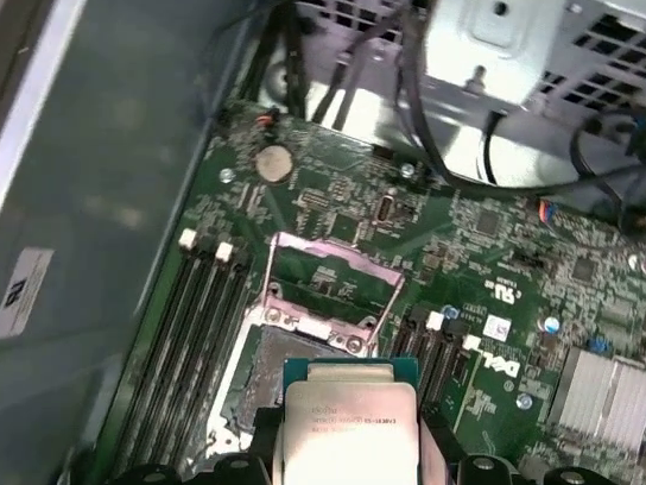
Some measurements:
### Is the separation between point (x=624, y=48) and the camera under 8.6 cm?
No.

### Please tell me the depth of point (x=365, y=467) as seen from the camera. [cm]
14.7

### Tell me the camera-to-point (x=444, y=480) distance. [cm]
11.6

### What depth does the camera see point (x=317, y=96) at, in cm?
28.4

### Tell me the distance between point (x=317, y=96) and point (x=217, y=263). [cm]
11.6

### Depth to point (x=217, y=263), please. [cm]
25.5

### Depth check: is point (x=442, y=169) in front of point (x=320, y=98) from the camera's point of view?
Yes.

